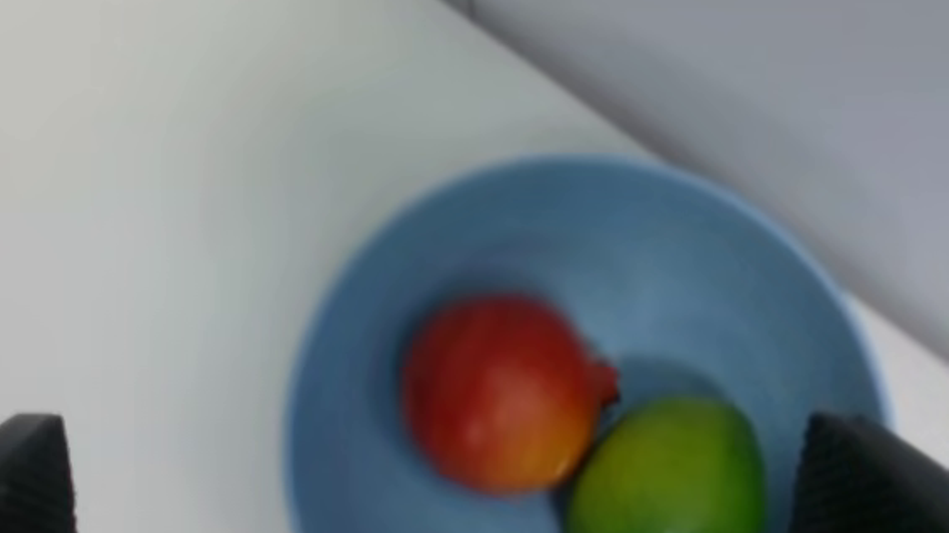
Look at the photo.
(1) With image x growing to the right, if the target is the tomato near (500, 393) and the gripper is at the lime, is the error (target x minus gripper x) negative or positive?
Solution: negative
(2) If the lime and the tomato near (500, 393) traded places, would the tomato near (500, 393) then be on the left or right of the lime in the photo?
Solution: right
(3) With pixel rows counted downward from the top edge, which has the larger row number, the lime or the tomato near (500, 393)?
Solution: the lime
